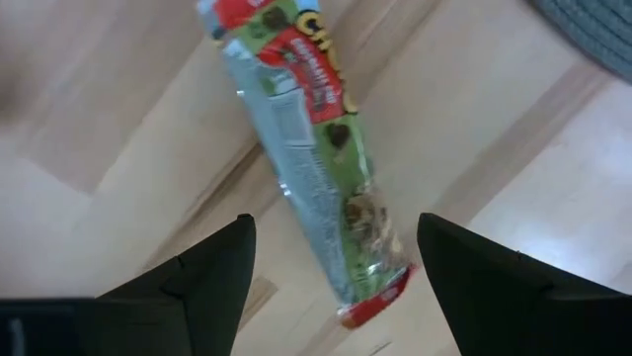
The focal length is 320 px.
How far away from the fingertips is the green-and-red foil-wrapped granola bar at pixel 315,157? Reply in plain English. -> Right now, the green-and-red foil-wrapped granola bar at pixel 315,157 is 27 millimeters from the gripper tips.
